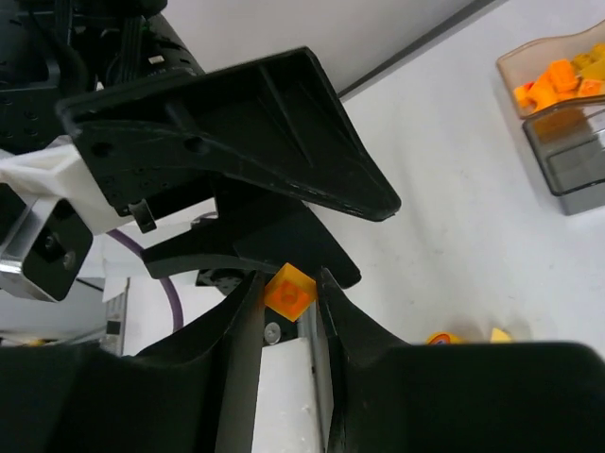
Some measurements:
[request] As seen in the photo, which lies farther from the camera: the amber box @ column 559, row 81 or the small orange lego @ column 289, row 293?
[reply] The amber box.
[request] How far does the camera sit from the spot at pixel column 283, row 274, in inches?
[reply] 5.6 inches.
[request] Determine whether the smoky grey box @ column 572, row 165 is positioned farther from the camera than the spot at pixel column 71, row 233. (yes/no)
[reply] Yes.
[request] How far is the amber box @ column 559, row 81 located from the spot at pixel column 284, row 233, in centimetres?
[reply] 33.6 centimetres.
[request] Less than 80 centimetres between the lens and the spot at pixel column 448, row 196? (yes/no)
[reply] Yes.
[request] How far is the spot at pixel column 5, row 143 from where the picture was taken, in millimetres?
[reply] 214 millimetres.
